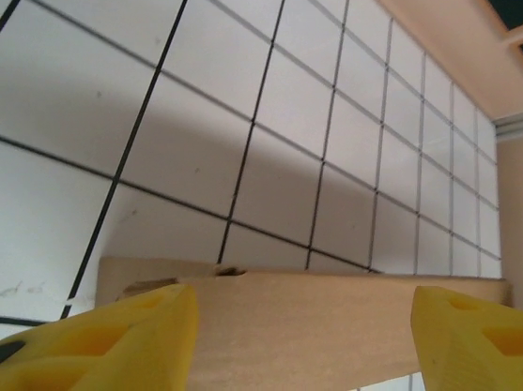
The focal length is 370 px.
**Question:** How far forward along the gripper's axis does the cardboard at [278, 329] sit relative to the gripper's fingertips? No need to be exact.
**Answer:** 42 millimeters.

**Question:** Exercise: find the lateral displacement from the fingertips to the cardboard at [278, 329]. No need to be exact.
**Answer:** Left: 10 millimeters.

